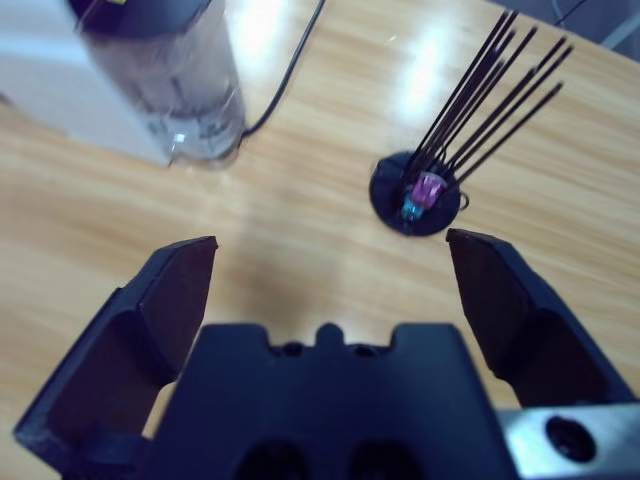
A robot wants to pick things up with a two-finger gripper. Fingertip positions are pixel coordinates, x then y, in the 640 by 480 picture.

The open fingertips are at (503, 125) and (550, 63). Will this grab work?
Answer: Yes

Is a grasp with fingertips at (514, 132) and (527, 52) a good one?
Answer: No

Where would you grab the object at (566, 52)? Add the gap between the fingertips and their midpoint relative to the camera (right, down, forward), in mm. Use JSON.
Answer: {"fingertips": [[514, 81], [542, 104]], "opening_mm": 26, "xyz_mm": [145, -117, 212]}

